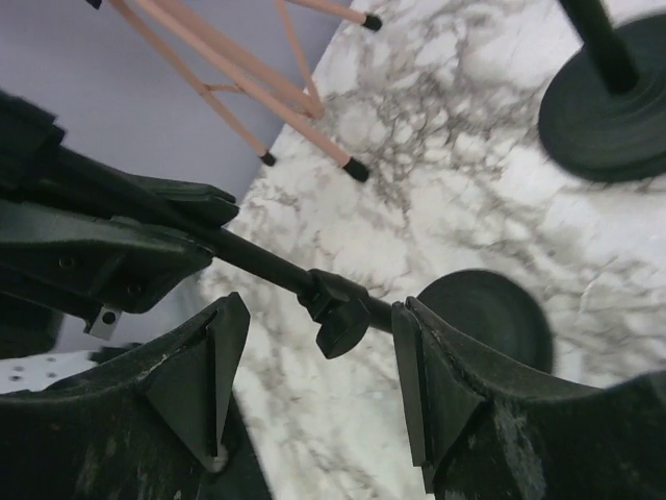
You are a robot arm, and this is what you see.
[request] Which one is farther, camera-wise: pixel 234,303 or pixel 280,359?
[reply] Pixel 280,359.
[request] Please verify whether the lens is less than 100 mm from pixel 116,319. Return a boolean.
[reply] False
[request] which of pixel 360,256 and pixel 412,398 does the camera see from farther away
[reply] Pixel 360,256.
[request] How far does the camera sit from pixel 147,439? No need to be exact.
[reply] About 71 mm.
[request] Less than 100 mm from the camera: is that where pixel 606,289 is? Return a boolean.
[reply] False
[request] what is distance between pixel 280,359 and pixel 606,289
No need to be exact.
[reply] About 321 mm.
